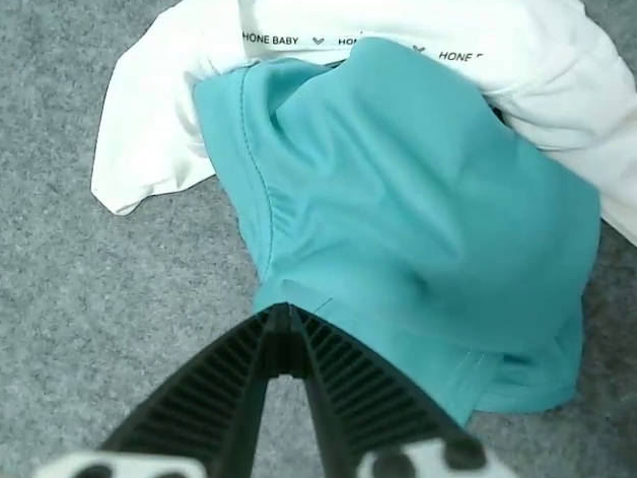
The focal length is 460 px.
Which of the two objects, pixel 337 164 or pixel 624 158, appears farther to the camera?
pixel 624 158

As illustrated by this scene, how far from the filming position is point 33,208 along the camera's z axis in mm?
267

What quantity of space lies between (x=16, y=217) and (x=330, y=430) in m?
0.259

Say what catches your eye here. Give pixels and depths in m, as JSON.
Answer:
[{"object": "teal shirt", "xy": [399, 189], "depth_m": 0.176}, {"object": "white shirt", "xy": [156, 128], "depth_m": 0.236}]

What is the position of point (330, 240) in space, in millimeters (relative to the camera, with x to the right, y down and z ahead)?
(5, 0, 215)

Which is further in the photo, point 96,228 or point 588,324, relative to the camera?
point 96,228

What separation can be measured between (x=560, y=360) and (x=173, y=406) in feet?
0.630

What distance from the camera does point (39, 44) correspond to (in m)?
0.275

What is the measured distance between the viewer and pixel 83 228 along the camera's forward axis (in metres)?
0.262

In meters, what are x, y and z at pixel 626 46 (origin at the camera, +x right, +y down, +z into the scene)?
(0.160, -0.100, 0.239)

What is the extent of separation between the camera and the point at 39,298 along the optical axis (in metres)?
0.262

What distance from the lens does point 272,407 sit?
24.3 centimetres

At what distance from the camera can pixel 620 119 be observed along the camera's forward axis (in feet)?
0.643

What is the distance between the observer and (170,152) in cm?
24.2

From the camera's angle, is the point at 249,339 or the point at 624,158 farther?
the point at 624,158

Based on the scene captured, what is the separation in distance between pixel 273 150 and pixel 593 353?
18.5cm

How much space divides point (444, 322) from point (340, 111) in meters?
0.096

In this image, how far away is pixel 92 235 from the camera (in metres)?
0.261
